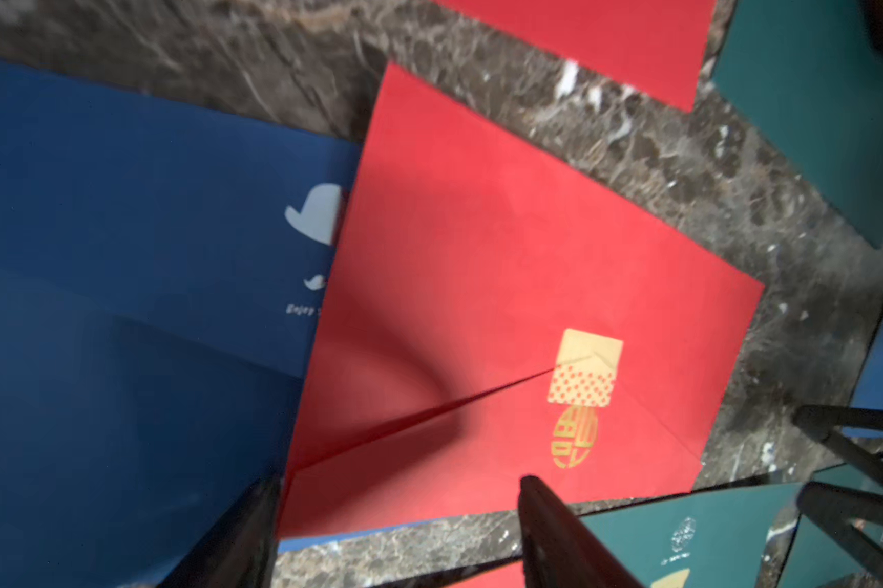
Is the navy blue paper envelope located at (135, 199) sitting left or right of the fingertips?

Confirmed: left.

What planar move lines the claw up with the red envelope located at (493, 253), no forward motion?

Roughly 3.2 cm to the right and 5.1 cm up.

According to the camera on the gripper, do we move up or down to point at the navy blue paper envelope located at (135, 199)?

Up, as the camera sees it.

